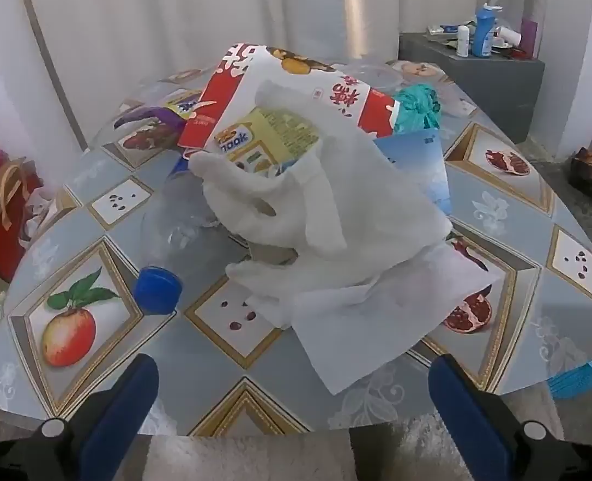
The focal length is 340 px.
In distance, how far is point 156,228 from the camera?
0.966 ft

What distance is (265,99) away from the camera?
6.78 inches

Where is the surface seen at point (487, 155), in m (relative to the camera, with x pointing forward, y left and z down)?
(0.334, -0.220, -0.102)

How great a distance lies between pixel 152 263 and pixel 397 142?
0.707 feet

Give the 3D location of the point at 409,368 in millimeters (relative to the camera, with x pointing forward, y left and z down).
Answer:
(186, -69, 77)

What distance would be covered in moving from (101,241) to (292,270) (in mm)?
200

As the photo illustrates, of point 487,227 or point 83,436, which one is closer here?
point 83,436

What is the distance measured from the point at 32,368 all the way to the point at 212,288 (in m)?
0.171

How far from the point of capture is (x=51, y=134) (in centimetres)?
101.2

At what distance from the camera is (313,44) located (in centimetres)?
106.2

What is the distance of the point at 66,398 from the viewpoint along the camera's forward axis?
181 mm

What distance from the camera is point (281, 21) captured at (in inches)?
40.96

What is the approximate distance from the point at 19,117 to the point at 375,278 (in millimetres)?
1269

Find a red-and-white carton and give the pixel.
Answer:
(290, 81)

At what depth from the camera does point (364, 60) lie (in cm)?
57.0

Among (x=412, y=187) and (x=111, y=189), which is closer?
(x=412, y=187)

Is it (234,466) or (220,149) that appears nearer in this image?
(234,466)

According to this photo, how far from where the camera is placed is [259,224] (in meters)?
0.210

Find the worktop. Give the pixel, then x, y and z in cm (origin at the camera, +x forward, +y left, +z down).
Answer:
[203, 419], at (17.5, 5.6, 10.6)
